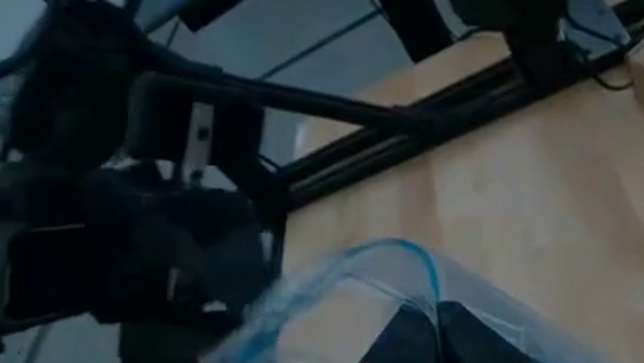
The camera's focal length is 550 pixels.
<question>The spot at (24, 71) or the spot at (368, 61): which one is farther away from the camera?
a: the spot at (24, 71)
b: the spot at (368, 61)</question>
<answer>b</answer>
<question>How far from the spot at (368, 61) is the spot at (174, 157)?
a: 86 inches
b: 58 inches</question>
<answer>a</answer>
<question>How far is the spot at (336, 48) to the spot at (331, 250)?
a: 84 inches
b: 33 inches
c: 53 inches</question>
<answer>a</answer>
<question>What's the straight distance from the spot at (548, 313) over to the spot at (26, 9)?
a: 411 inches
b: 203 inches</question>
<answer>b</answer>
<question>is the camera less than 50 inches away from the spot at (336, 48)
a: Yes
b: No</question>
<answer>b</answer>
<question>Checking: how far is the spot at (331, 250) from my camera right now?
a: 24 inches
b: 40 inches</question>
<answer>a</answer>
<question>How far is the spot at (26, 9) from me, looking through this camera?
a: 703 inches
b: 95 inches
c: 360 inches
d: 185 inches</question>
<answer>d</answer>
